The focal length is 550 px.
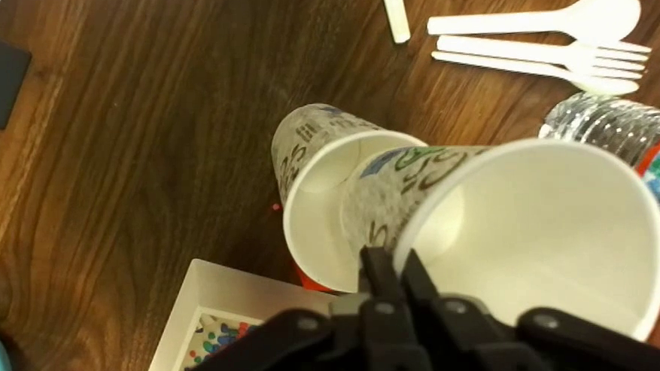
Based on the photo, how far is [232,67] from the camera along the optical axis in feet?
1.119

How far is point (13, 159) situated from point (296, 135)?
174mm

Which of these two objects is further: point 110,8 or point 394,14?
point 394,14

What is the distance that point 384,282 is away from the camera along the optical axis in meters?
0.144

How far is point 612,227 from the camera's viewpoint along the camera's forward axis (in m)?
0.180

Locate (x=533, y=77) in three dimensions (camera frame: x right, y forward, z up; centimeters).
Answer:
(14.1, 39.9, 7.4)

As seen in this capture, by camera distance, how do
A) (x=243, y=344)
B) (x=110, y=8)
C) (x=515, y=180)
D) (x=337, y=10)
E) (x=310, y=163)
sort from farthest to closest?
1. (x=337, y=10)
2. (x=110, y=8)
3. (x=310, y=163)
4. (x=515, y=180)
5. (x=243, y=344)

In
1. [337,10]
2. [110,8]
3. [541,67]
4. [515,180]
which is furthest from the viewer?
[541,67]

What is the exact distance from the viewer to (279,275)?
40.2 centimetres

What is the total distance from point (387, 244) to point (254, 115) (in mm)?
203

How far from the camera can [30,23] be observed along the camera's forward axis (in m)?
0.301

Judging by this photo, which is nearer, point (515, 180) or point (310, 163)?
point (515, 180)

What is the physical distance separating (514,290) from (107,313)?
0.287 metres

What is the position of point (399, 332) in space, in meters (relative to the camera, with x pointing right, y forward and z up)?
(0.015, 0.117, -0.031)

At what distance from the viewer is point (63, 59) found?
31.2 centimetres

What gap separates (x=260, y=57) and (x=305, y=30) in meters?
0.032

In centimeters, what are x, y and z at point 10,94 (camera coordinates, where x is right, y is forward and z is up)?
(-18.4, 30.9, 5.3)

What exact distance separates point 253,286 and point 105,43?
18.1 cm

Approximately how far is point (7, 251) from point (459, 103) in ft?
1.043

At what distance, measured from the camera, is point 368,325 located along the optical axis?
121 mm

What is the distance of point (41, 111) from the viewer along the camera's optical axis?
31.8 centimetres

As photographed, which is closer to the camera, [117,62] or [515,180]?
[515,180]

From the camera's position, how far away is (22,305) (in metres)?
0.359
